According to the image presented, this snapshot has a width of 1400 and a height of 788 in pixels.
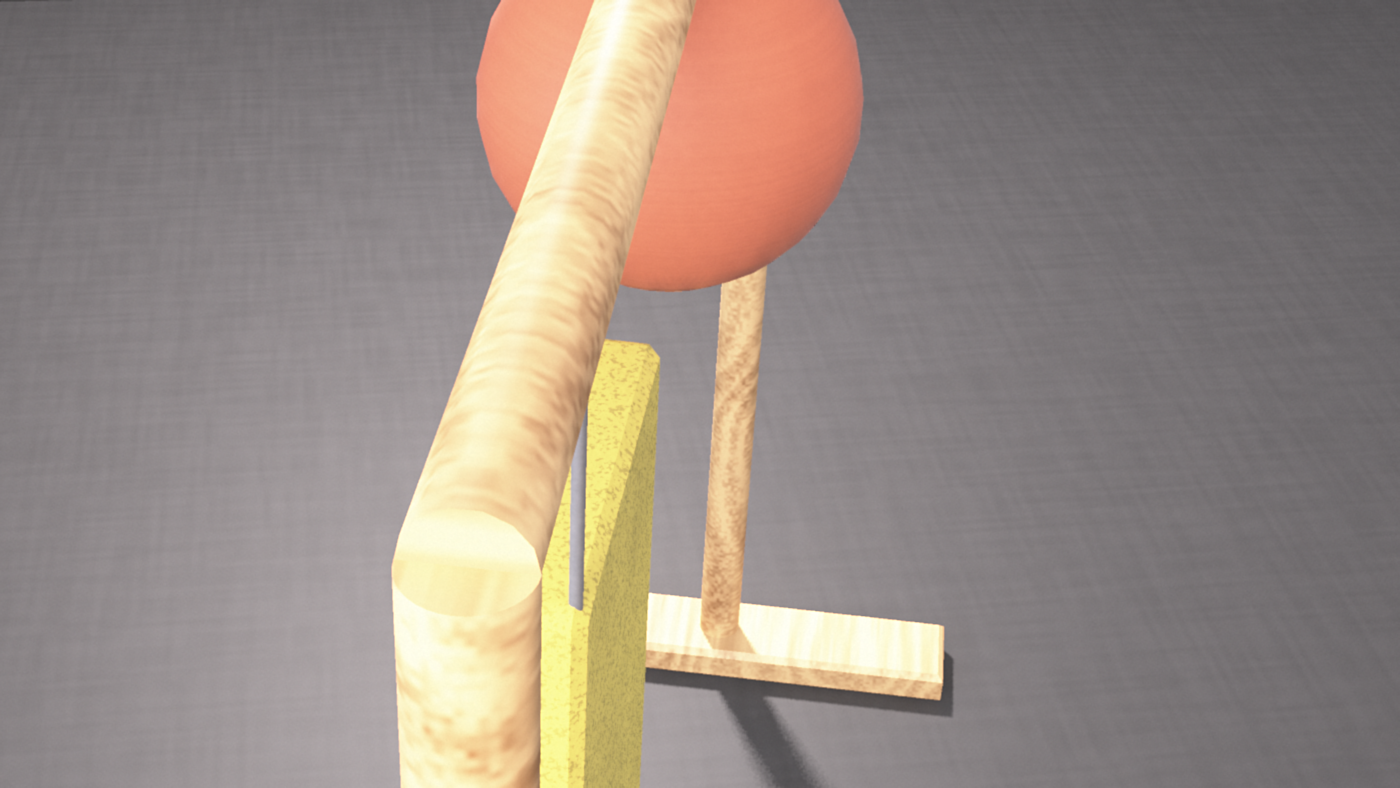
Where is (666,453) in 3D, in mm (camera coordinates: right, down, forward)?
(-14, 24, 860)

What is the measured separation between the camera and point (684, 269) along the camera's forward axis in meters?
0.36

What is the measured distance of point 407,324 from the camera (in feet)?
3.04

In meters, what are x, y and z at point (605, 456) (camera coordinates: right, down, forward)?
(-0.014, 0.009, 0.318)

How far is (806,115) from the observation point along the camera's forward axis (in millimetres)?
345

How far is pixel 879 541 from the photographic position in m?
0.82

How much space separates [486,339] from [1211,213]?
2.868 feet

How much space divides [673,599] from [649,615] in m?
0.01

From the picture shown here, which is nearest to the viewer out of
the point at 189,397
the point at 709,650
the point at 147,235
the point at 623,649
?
the point at 623,649

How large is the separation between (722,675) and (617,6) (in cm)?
49.3

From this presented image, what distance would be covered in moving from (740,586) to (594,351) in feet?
1.73

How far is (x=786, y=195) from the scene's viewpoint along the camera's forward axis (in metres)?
0.35

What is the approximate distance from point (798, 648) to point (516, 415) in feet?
1.82

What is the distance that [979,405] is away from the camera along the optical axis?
0.90 m

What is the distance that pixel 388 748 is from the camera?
71.6 cm

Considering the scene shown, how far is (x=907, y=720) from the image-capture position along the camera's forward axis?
2.427ft

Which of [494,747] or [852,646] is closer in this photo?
[494,747]

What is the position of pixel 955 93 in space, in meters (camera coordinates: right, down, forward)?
(0.136, -0.160, 1.137)

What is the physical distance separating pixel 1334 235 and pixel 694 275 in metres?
0.74

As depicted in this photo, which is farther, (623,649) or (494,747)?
(623,649)

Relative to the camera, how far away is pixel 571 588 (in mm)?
288

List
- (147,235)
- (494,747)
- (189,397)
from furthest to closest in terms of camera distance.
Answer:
1. (147,235)
2. (189,397)
3. (494,747)

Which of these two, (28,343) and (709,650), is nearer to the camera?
(709,650)
